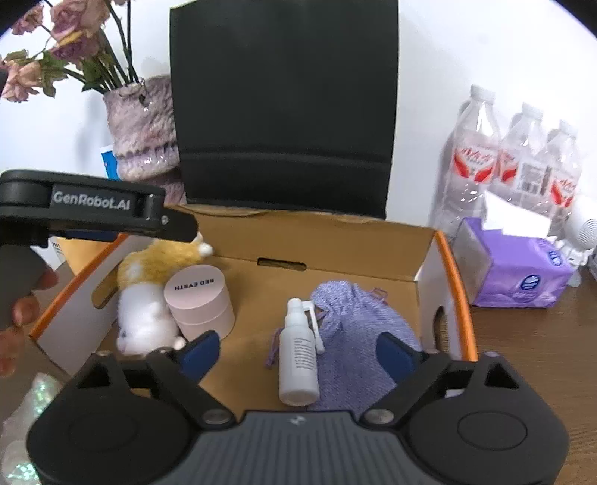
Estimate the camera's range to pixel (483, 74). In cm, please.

22.9cm

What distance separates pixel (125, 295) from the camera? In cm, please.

22.0cm

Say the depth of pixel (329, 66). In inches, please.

7.9in

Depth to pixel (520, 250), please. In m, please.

0.224m

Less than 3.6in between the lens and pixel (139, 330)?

No

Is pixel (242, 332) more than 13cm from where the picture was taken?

Yes

